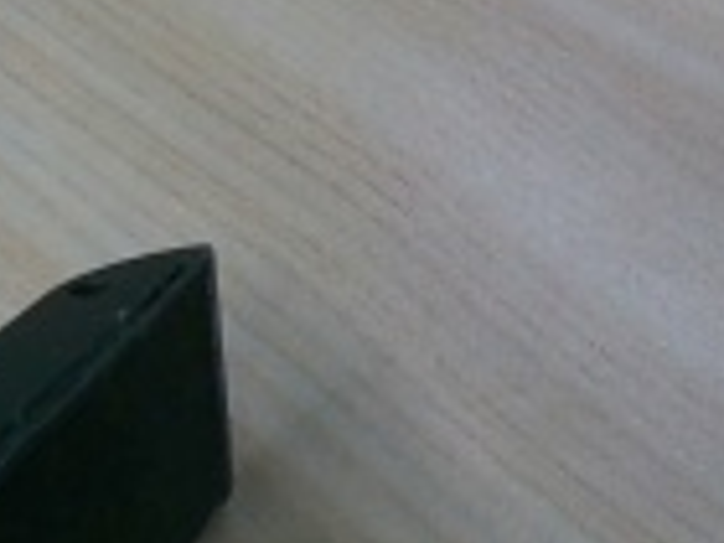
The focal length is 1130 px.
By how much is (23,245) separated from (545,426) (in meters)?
0.056

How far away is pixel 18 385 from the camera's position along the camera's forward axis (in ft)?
0.229

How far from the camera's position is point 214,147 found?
0.402 ft

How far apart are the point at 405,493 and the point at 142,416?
0.033 metres

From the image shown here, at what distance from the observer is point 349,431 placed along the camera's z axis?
0.349 ft

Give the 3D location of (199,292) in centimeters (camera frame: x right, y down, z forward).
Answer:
(-1.1, 0.1, 8.4)

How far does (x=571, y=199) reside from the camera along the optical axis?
0.112 metres

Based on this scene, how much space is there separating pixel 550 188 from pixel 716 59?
0.078ft

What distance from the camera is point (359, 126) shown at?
120 mm

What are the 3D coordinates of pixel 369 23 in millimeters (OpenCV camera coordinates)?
(1, -28, 126)

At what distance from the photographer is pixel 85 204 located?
123 millimetres

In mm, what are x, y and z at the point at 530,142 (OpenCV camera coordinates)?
(18, -13, 116)

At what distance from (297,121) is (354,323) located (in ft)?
0.080

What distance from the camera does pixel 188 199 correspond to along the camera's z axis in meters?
0.120

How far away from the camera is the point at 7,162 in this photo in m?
0.126

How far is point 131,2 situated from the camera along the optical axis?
0.437ft

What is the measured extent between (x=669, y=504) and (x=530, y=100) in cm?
4.5

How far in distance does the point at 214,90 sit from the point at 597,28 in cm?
4.2
